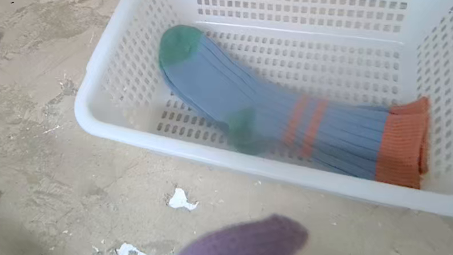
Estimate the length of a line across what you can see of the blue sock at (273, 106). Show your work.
Physical span ≈ 28.3 cm
Endpoints: (160, 72), (425, 153)
Span in the image = sqrt((425 - 160)^2 + (153 - 72)^2) = 277 px
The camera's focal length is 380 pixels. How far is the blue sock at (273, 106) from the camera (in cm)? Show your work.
Distance = focal length * physical span / span in the image = 380 * 28.3 / 277 = 38.8 cm
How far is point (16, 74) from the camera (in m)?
0.562
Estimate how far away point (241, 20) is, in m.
0.508
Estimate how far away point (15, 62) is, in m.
0.576
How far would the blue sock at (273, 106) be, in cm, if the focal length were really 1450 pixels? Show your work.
Distance = focal length * physical span / span in the image = 1450 * 28.3 / 277 = 148.1 cm
